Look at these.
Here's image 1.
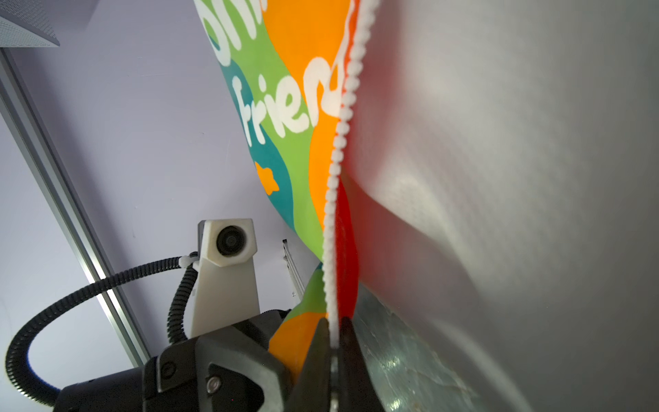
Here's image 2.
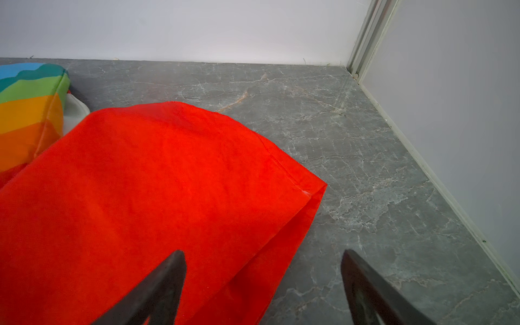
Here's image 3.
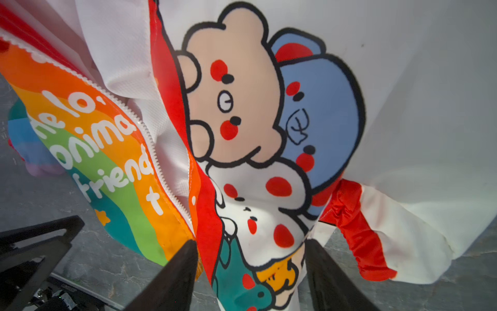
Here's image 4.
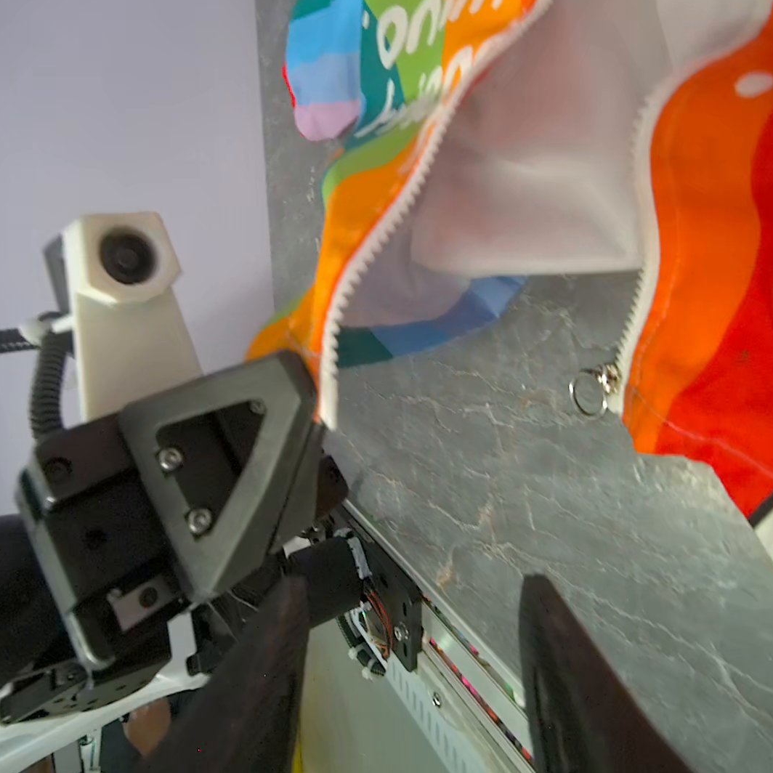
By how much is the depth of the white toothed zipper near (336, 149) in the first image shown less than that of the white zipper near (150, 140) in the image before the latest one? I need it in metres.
0.111 m.

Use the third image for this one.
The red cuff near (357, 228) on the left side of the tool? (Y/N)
N.

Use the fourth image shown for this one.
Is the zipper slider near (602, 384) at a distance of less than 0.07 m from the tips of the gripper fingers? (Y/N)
N.

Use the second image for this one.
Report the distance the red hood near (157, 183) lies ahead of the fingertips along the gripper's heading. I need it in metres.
About 0.073 m.

